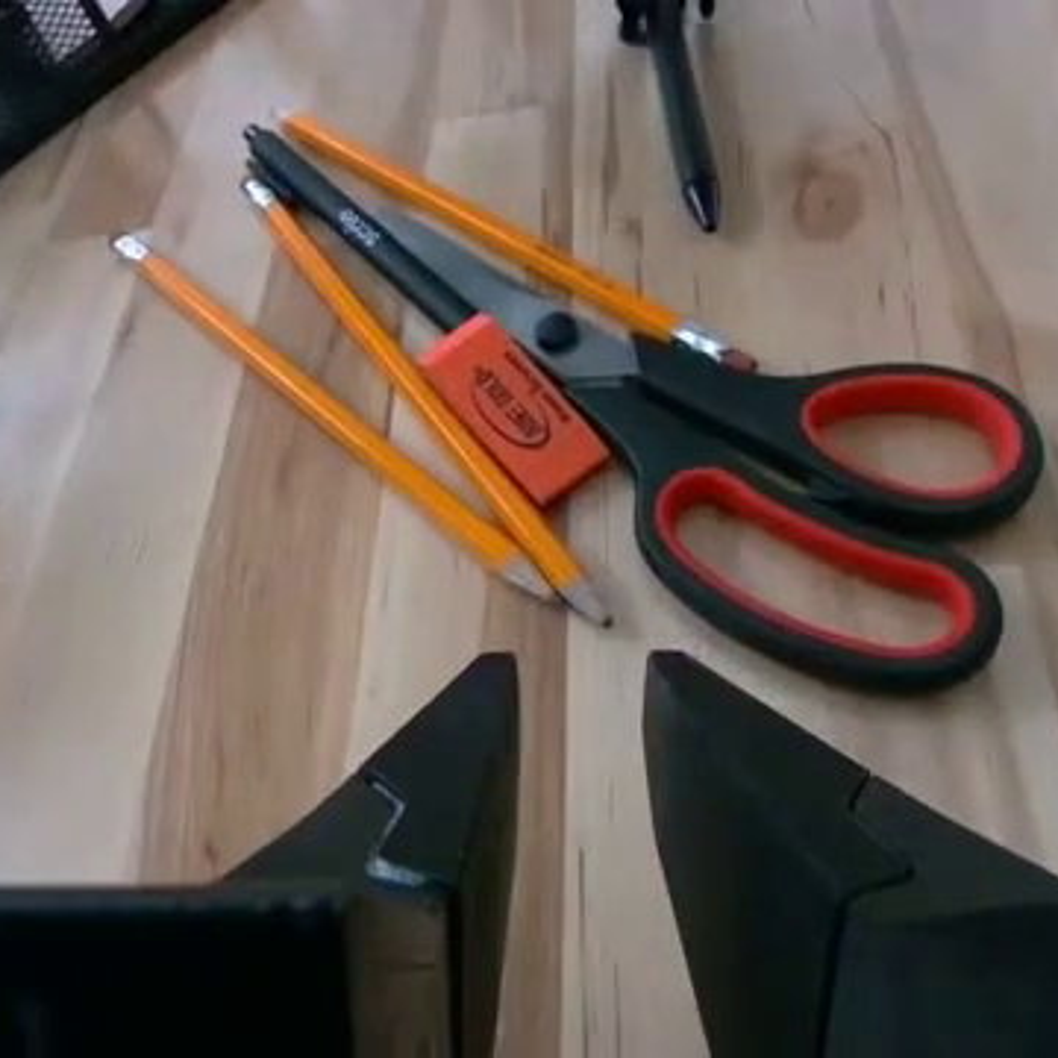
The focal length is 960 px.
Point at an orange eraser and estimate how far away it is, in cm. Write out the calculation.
Position in the image: (515, 409)
Opposite edges: (449, 333), (577, 482)
Apparent span = √((577 - 449)² + (482 - 333)²) = 196 px
Real span ≈ 4.7 cm
Depth = focal length × real span / apparent span = 960 × 4.7 / 196 = 23.0 cm
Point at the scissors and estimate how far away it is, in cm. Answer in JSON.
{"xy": [712, 427], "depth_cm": 20.7}
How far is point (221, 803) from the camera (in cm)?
19.1
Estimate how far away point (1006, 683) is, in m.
0.173
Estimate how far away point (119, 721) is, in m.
0.206
